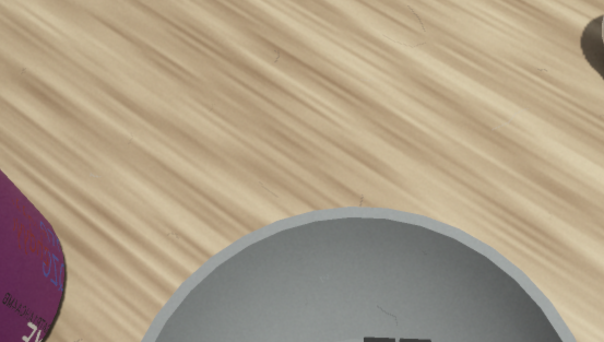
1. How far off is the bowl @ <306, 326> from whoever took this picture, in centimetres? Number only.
18.8
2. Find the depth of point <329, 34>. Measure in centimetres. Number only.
24.7
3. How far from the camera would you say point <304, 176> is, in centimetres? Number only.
22.0
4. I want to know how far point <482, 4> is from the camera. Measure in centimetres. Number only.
24.8
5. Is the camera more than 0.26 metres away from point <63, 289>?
no
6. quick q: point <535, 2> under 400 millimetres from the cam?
yes
